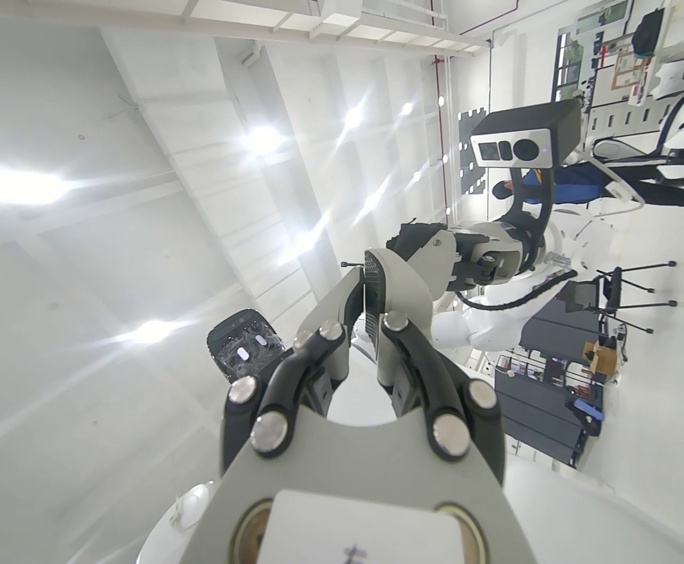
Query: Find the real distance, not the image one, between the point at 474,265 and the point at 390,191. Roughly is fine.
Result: around 555 centimeters
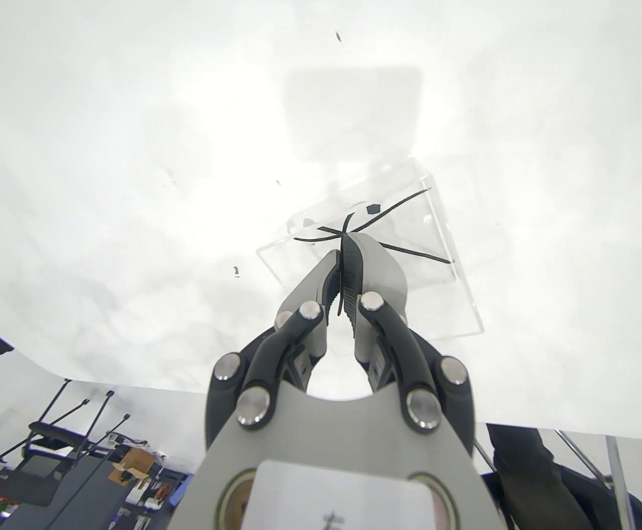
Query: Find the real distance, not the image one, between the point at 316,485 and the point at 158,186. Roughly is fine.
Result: around 19 centimeters
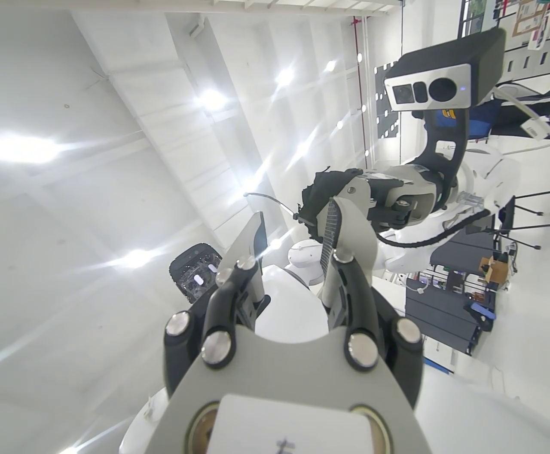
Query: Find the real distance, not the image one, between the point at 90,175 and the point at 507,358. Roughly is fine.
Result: around 679 centimeters
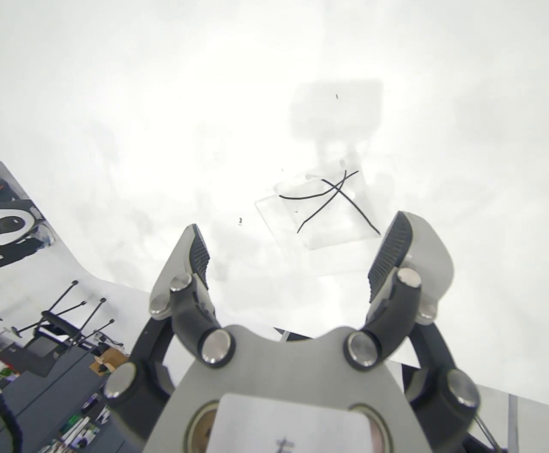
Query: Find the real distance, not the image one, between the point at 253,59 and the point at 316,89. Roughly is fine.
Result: around 6 centimeters
